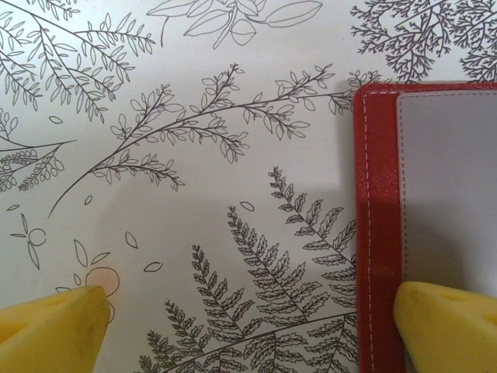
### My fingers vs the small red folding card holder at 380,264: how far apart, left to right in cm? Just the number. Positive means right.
+3.8

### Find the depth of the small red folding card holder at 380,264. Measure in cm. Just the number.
9.3

